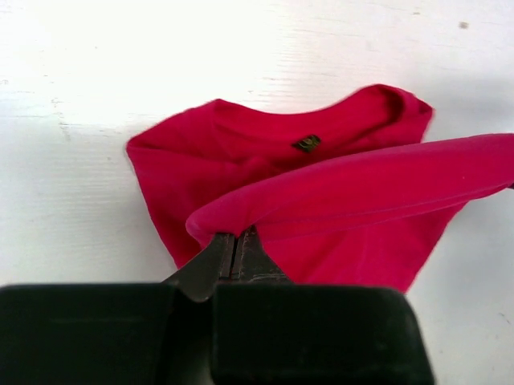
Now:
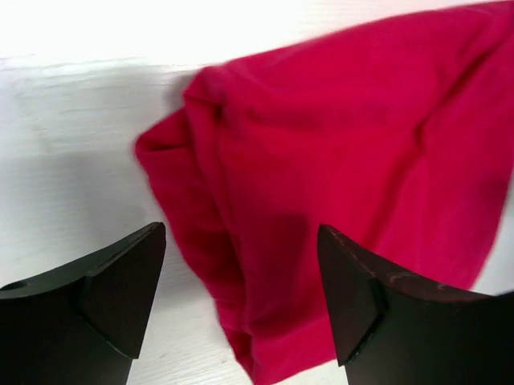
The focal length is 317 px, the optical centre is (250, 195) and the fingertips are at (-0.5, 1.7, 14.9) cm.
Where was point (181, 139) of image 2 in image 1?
[163, 141]
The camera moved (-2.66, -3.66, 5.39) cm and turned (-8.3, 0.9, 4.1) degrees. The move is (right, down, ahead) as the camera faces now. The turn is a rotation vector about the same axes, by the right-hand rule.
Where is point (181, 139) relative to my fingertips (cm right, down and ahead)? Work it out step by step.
In image 1: (163, 141)
Lens distortion: small
Corrected for the turn = (163, 141) rotated by (8.3, -0.9, -4.1) degrees = (149, 99)
Disparity in y = 99 - 139 = -40 px
Pixels from centre = 99 - 195 = -96 px
Depth = (focal length × move down - pixels from centre × move ahead) / disparity = (317 × (-3.66) - (-96) × 5.39) / (-40) = (-1160.22 - (-517.44)) / (-40) = -642.78 / (-40) = 16.1 cm
Right of the camera = (x - centre x) × depth / focal length = (181 - 250) × 16.1 / 317 = -3.5 cm
Down from the camera = (y - centre y) × depth / focal length = (139 - 195) × 16.1 / 317 = -2.8 cm
From the fingertips = (right, down, depth) - fingertips = (-3.5, -2.8, 16.1) - (-0.5, 1.7, 14.9) = (-3.0, -4.5, 1.2) cm
Between the fingers? no
